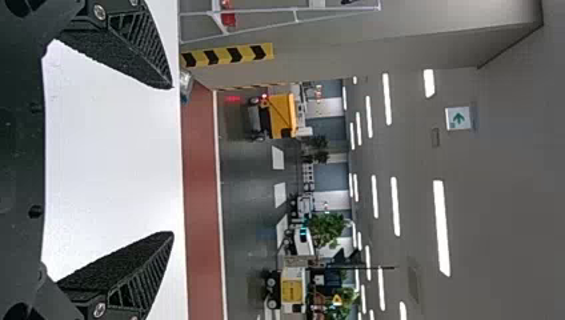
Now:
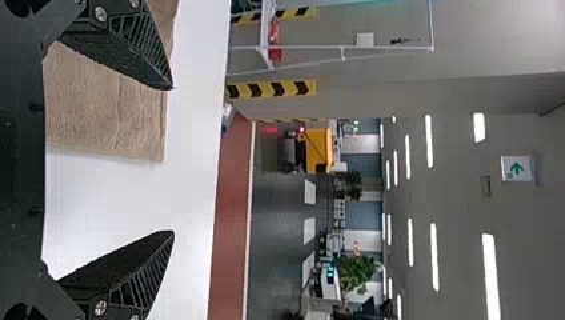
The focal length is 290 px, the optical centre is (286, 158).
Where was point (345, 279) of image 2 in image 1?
[317, 237]
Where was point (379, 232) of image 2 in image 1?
[346, 191]
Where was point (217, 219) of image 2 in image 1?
[187, 188]
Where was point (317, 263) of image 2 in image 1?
[290, 225]
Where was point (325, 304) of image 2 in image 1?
[300, 260]
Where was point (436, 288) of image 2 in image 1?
[397, 234]
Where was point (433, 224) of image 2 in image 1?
[393, 178]
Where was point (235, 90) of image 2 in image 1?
[191, 57]
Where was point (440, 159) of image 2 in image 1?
[397, 116]
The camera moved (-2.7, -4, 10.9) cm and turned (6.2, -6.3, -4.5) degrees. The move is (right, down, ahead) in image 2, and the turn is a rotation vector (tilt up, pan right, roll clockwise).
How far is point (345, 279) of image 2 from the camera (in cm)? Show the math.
Match in image 1: (317, 237)
Lens distortion: small
Corrected for the turn = (317, 237) rotated by (-6.2, 6.3, 4.5) degrees = (344, 277)
Shift in y = 277 - 279 = -2 px, too small to triangulate
Depth by eye ≈ 826.5 cm
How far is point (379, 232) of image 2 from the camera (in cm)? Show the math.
Match in image 1: (346, 191)
Lens distortion: small
Corrected for the turn = (346, 191) rotated by (-6.2, 6.3, 4.5) degrees = (377, 231)
Shift in x = 377 - 379 = -2 px, too small to triangulate
Depth by eye ≈ 1372.3 cm
